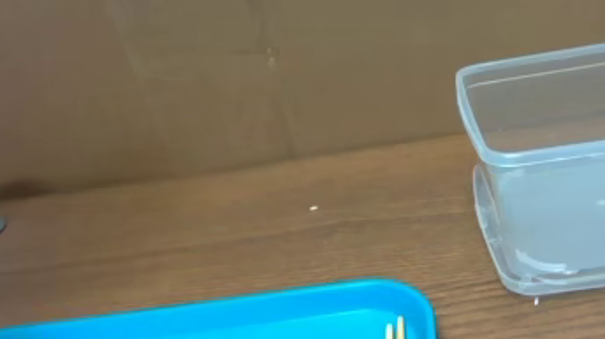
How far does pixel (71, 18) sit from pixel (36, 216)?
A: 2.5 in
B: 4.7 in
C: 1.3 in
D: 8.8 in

D: 8.8 in

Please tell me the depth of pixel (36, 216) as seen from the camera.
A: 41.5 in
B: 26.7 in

B: 26.7 in

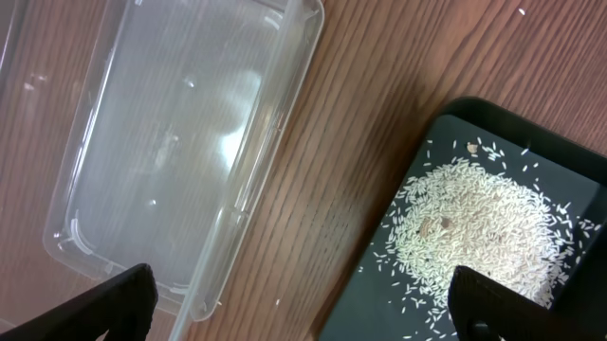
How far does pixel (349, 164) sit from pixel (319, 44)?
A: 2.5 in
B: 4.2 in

B: 4.2 in

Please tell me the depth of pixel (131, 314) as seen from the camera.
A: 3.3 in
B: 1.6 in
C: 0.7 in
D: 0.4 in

A: 3.3 in

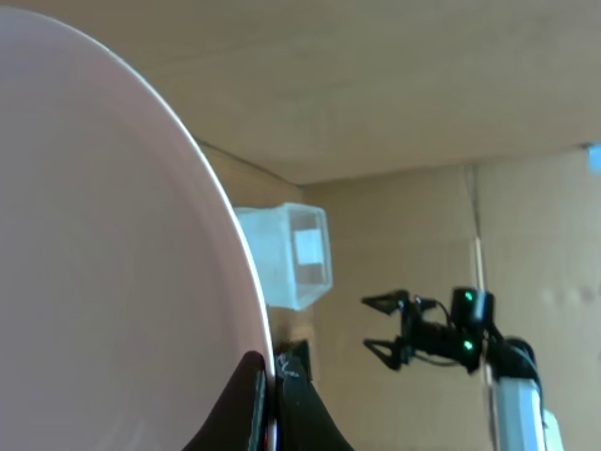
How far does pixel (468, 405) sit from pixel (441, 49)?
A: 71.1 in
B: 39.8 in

B: 39.8 in

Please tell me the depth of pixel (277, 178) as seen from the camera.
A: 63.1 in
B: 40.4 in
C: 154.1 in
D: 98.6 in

B: 40.4 in

